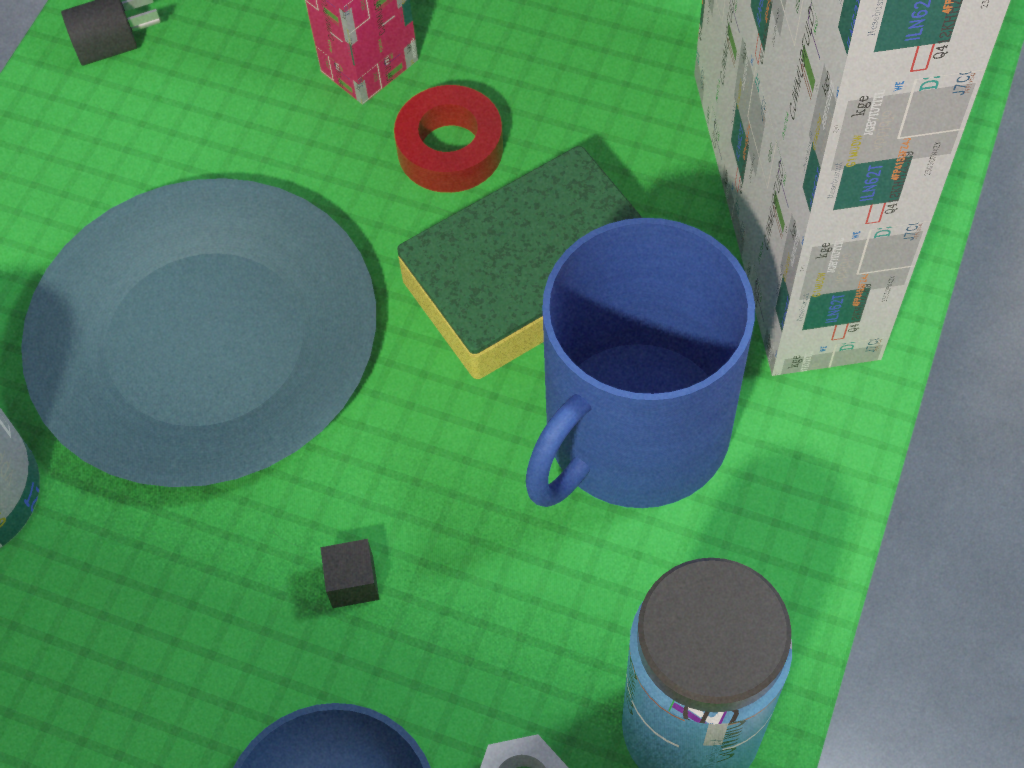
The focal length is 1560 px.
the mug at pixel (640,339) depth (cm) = 78.5
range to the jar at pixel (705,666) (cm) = 57.4
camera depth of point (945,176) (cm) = 64.5
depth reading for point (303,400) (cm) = 77.3
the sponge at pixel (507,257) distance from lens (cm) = 78.2
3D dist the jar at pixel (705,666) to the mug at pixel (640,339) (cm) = 24.6
